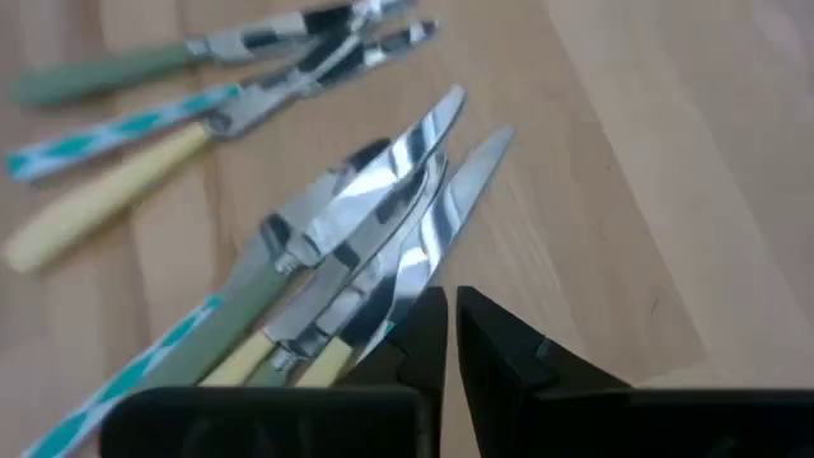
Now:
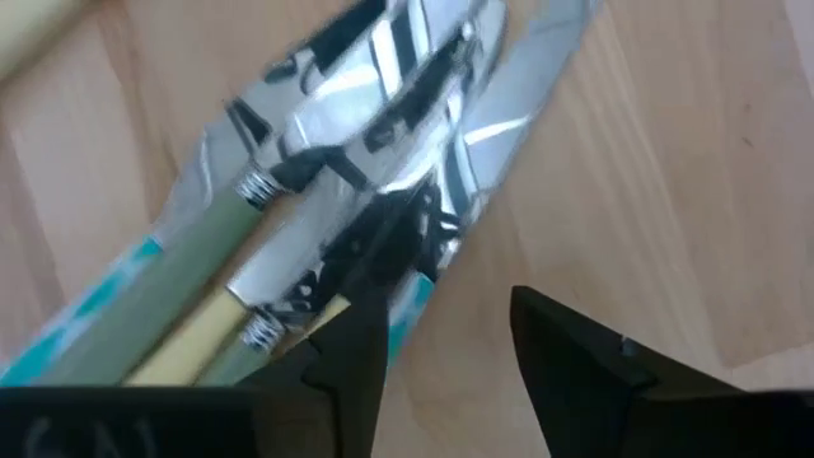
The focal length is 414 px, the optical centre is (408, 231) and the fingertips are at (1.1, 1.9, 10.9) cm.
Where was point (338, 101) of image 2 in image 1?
[343, 211]
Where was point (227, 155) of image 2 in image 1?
[270, 244]
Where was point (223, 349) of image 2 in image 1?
[257, 371]
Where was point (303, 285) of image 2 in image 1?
[313, 329]
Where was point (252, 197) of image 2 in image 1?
[285, 271]
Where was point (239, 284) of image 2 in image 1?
[271, 327]
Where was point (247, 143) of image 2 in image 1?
[284, 237]
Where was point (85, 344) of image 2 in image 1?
[167, 363]
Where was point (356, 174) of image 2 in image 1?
[352, 256]
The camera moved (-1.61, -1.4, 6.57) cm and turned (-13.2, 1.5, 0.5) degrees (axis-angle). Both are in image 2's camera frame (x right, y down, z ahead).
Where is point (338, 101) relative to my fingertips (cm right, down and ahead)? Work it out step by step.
Same point in image 1: (343, 211)
Lens distortion: small, but there's too little parallax to triangulate reliably
Depth ≈ 11.5 cm
Right of the camera = (x - centre x) · depth / focal length = (338 - 408) · 11.5 / 414 = -1.9 cm
Down from the camera = (y - centre y) · depth / focal length = (101 - 231) · 11.5 / 414 = -3.6 cm
Offset = (right, down, depth) - fingertips = (-1.9, -3.6, 11.5) - (1.1, 1.9, 10.9) = (-3.0, -5.5, 0.6) cm
Between the fingers? no
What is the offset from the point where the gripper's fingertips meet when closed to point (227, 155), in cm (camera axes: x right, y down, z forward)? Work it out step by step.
Same point in image 1: (270, 244)
Lens distortion: small
Without the rotation = (270, 244) rotated by (13.2, -1.5, -0.5) degrees = (255, 148)
Parallax in x = 255 - 227 = 28 px
Pixels from centre = 255 - 408 = -153 px
Depth = (focal length · move right - pixels from centre · move ahead) / parallax = (414 · (-1.61) - (-153) · 6.57) / 28 = (-666.54 - (-1005.21)) / 28 = 338.67 / 28 = 12.1 cm
Right of the camera = (x - centre x) · depth / focal length = (227 - 408) · 12.1 / 414 = -5.3 cm
Down from the camera = (y - centre y) · depth / focal length = (155 - 231) · 12.1 / 414 = -2.2 cm
Offset = (right, down, depth) - fingertips = (-5.3, -2.2, 12.1) - (1.1, 1.9, 10.9) = (-6.4, -4.1, 1.2) cm
Between the fingers? no
